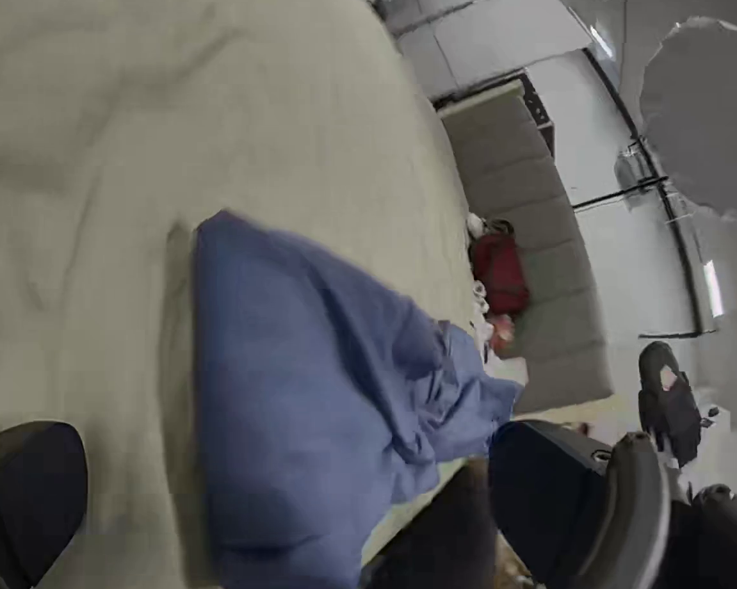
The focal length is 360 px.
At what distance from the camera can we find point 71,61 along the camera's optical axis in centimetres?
9.6

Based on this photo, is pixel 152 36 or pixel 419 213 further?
pixel 419 213

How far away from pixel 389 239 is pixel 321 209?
14.5cm

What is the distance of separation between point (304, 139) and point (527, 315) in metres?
0.95

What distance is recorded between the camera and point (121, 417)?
0.11m

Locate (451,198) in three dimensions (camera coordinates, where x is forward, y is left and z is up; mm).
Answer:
(934, -225, 248)

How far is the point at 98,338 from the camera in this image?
103 mm

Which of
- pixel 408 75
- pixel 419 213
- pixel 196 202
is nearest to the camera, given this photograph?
pixel 196 202

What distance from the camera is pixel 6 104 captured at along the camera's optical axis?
0.07 metres

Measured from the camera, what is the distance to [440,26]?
2.74 meters

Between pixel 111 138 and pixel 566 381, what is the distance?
1.12 metres

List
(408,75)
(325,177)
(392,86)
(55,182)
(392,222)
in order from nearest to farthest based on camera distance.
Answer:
(55,182) < (325,177) < (392,222) < (392,86) < (408,75)

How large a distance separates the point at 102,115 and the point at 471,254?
38.92 inches

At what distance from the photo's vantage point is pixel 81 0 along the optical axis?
0.317ft

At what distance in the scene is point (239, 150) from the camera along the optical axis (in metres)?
0.20

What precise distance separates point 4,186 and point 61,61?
0.07 m

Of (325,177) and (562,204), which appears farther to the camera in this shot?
(562,204)

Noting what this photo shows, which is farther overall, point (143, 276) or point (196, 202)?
point (196, 202)

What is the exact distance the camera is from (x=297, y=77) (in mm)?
290

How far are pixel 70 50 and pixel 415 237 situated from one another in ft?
1.50

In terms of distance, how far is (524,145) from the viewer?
3.819ft

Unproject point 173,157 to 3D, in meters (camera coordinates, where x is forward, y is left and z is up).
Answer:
(0.147, 0.092, 0.065)

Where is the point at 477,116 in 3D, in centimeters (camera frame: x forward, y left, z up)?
(127.1, -45.1, 66.5)
